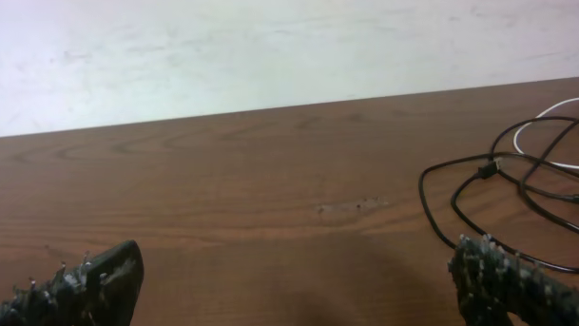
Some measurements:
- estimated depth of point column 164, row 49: 0.554 m
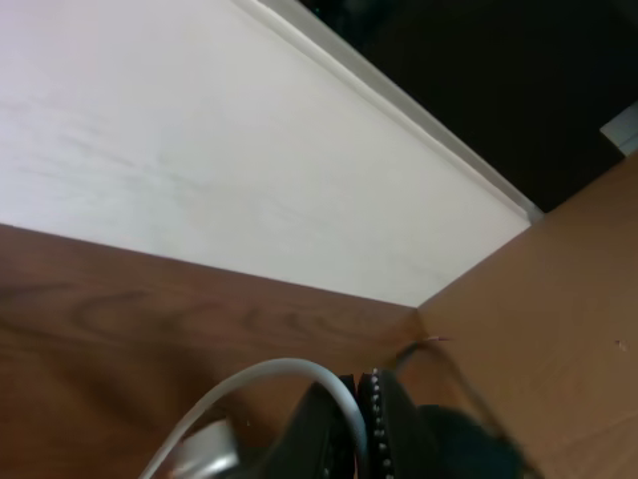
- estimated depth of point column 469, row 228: 0.860 m
